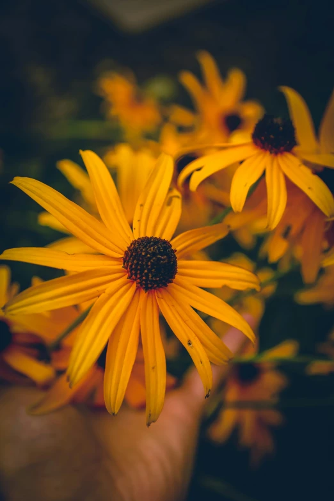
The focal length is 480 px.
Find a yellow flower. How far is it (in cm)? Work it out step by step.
Location: (254, 394)
Endpoints: (240, 444), (281, 343)
Apparent size = √((281 − 240)² + (444 − 343)²) = 109 px
Real size ≈ 6.2 cm
Distance from the camera = focal length × real size ÷ apparent size = 480 × 6.2 ÷ 109 = 27.3 cm
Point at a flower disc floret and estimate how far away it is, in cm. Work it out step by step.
Location: (150, 262)
Endpoints: (130, 243), (171, 282)
Apparent size = √((171 − 130)² + (282 − 243)²) = 57 px
Real size ≈ 1.8 cm
Distance from the camera = focal length × real size ÷ apparent size = 480 × 1.8 ÷ 57 = 15.2 cm
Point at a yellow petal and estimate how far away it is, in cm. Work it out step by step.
Location: (153, 357)
Endpoints: (149, 292), (155, 420)
Apparent size = √((155 − 149)² + (420 − 292)²) = 128 px
Real size ≈ 3.9 cm
Distance from the camera = focal length × real size ÷ apparent size = 480 × 3.9 ÷ 128 = 14.6 cm
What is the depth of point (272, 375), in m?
0.283
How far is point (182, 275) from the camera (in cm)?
15.9
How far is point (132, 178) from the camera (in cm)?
21.6
